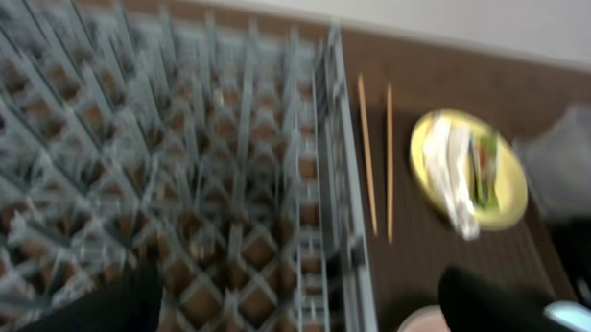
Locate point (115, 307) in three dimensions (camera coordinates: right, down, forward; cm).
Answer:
(-4.2, 3.3, 7.3)

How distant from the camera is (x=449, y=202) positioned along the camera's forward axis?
0.39 meters

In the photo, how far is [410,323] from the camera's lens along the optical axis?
29.2 cm

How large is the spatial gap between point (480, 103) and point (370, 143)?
26.0 centimetres

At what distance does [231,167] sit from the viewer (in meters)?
0.37

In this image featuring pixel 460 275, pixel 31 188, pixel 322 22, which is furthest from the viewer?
pixel 322 22

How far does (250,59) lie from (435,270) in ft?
1.23

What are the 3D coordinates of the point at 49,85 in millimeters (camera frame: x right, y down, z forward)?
(-264, -86, 337)

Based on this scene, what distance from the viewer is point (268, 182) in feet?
1.23

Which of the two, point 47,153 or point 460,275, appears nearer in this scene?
point 460,275

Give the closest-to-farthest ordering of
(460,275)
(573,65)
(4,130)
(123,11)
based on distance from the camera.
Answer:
(460,275) → (4,130) → (123,11) → (573,65)

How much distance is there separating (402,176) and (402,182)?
0.036 feet

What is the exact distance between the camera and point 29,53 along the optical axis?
15.54 inches

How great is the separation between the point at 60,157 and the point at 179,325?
21.9cm

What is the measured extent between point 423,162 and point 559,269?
22.3 cm

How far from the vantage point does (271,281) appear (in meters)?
0.33

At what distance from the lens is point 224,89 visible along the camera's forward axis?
437mm

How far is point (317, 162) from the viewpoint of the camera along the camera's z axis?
0.40m

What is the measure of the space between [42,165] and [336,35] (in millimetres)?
370

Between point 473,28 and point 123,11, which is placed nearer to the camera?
point 123,11

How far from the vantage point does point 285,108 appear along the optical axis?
43.5cm

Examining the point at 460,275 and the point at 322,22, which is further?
the point at 322,22

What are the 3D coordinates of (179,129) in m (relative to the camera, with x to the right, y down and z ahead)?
(-0.145, -0.046, 0.394)
